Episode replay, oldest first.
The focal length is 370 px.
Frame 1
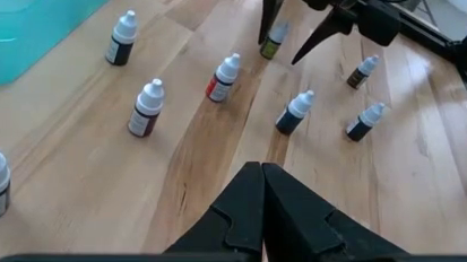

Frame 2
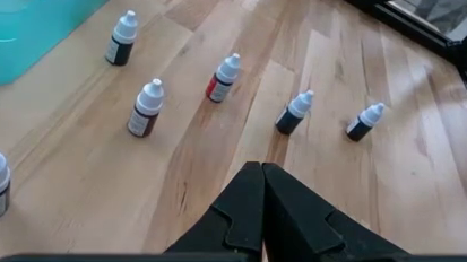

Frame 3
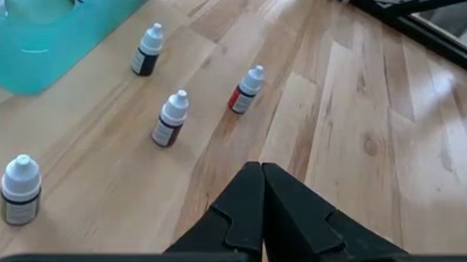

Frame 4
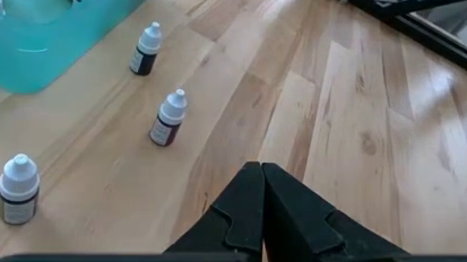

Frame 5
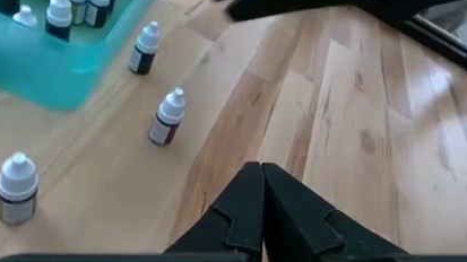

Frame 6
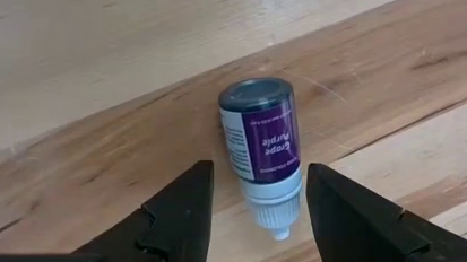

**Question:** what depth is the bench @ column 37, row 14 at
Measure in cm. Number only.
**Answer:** 8

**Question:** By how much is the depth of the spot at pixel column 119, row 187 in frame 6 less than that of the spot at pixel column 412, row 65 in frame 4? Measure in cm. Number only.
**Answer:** 52

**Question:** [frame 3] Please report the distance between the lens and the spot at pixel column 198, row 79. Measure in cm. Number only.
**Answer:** 35

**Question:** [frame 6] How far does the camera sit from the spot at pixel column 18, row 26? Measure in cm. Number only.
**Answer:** 8

